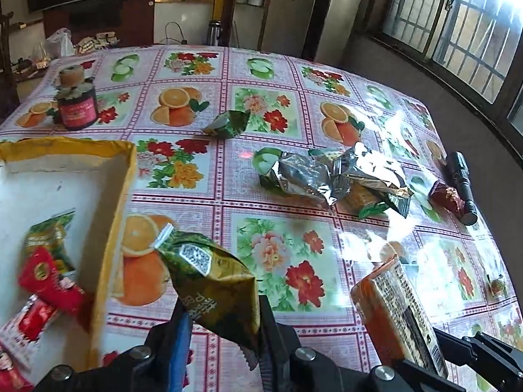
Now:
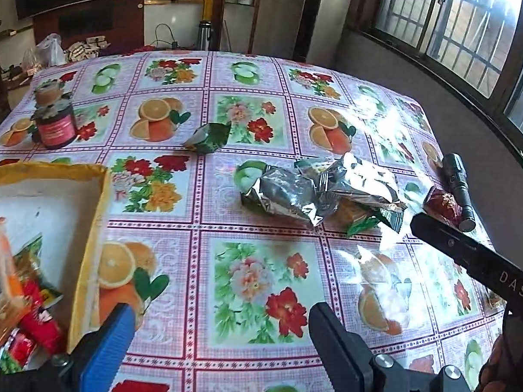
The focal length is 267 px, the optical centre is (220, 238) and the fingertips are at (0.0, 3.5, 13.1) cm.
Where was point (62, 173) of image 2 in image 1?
[86, 149]
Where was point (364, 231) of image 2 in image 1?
[373, 215]
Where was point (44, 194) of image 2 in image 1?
[67, 169]
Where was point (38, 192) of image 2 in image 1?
[61, 167]
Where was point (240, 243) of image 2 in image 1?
[260, 219]
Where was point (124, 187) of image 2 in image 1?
[147, 165]
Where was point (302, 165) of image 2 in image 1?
[315, 154]
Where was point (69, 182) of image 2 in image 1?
[94, 158]
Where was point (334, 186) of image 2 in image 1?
[347, 170]
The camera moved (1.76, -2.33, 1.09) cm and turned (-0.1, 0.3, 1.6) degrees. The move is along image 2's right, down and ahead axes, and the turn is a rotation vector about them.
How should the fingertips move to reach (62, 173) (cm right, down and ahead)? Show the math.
Match in image 1: (86, 149)
Lens distortion: too large to triangulate
Depth ≈ 22.9 cm
Right of the camera ≈ -16.0 cm
Down from the camera ≈ -6.5 cm
Offset = (right, down, depth) - fingertips = (-16.0, -6.5, 22.9) - (0.0, 3.5, 13.1) = (-16.0, -10.0, 9.8) cm
If I closed now, would that point be between the fingertips? no
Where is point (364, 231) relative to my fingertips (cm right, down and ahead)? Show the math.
Match in image 1: (373, 215)
Lens distortion: too large to triangulate
Depth ≈ 25.9 cm
Right of the camera ≈ 15.6 cm
Down from the camera ≈ -0.7 cm
Offset = (right, down, depth) - fingertips = (15.6, -0.7, 25.9) - (0.0, 3.5, 13.1) = (15.6, -4.2, 12.8) cm
If I closed now, would that point be between the fingertips? no
